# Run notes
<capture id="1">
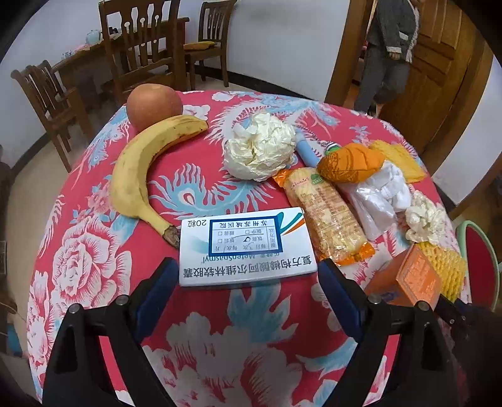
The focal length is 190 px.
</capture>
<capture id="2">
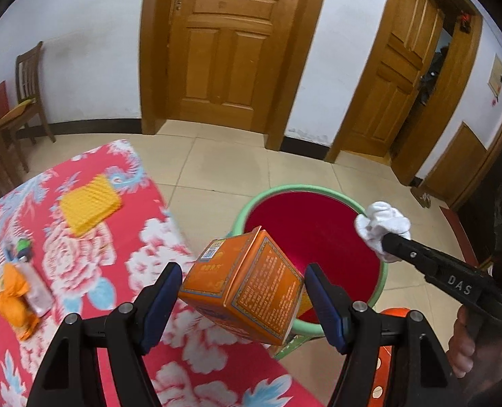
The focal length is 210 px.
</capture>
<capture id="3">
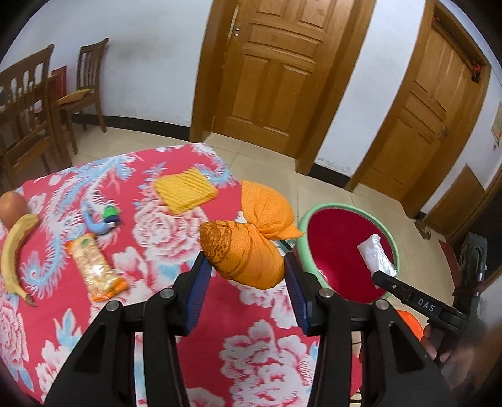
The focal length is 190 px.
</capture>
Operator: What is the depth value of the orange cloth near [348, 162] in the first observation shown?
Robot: Its depth is about 141 millimeters.
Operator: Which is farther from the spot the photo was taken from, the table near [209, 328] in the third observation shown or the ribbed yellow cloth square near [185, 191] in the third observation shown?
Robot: The ribbed yellow cloth square is further away.
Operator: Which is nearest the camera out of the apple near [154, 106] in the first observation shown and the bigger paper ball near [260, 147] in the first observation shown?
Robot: The closer one is the bigger paper ball.
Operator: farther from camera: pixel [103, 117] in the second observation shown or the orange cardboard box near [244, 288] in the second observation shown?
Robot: Pixel [103, 117] in the second observation shown is further.
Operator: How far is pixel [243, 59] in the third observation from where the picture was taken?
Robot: 1122 millimeters or so.
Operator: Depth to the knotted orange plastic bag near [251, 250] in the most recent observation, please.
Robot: Its depth is about 110 millimeters.
